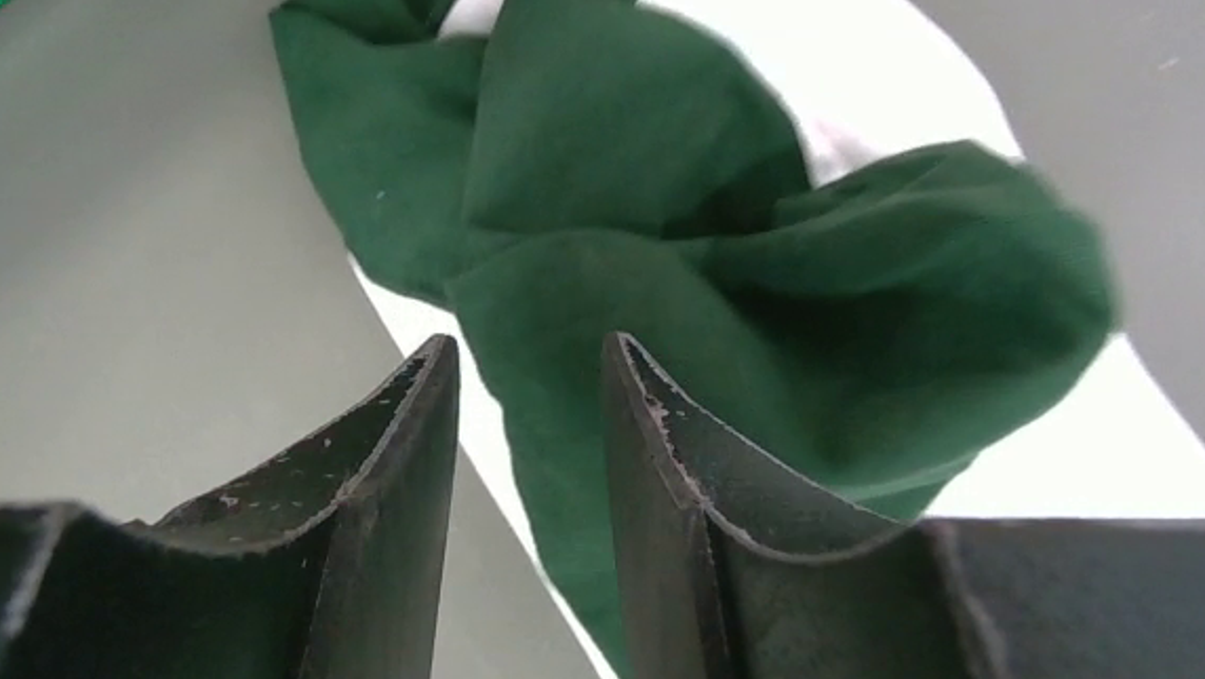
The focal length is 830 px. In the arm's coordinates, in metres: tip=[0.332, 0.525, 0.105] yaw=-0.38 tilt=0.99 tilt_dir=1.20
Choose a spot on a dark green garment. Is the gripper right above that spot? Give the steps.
Dark green garment: at (580, 173)
Spot straight below the gripper: (531, 349)
Offset right in the picture ≈ 0.010 m
Offset up in the picture ≈ 0.040 m
Picture right, in the arm's axes = (cos(yaw), sin(yaw)) = (cos(-0.38), sin(-0.38)) = (0.929, -0.371)
Picture up, in the arm's axes = (-sin(yaw), cos(yaw)) = (0.371, 0.929)
Move = offset right · picture right + offset up · picture up = 0.010 · (0.929, -0.371) + 0.040 · (0.371, 0.929) = (0.024, 0.033) m
New position = tip + move = (0.332, 0.525) + (0.024, 0.033) = (0.356, 0.558) m
Distance to move = √(0.024² + 0.033²) = 0.041 m
Lined up (within 0.02 m)? 0.041 ≥ 0.02, so no
